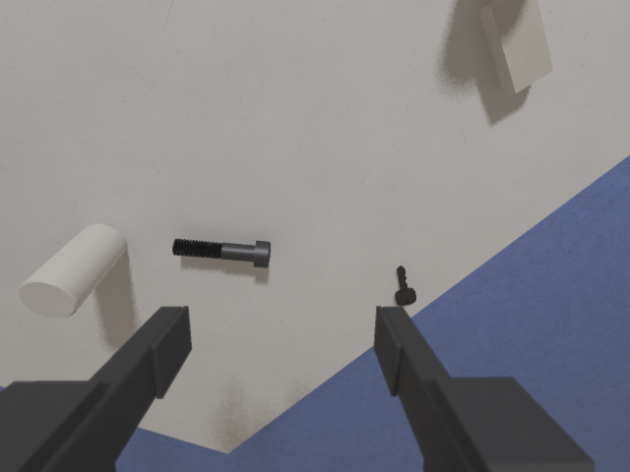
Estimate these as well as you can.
how far away is the bolt at (x=224, y=251) from the key at (x=404, y=291)
(Unit: centimetres)
=> 19.0
Range to the spot at (x=555, y=285), in centimetres?
=> 155.3
Between the cylinder at (x=73, y=272) and the spot at (x=147, y=138), what's the distance, in centimetres?
=> 11.3
Depth to the cylinder at (x=73, y=272), please. (Unit: centimetres)
=> 22.6
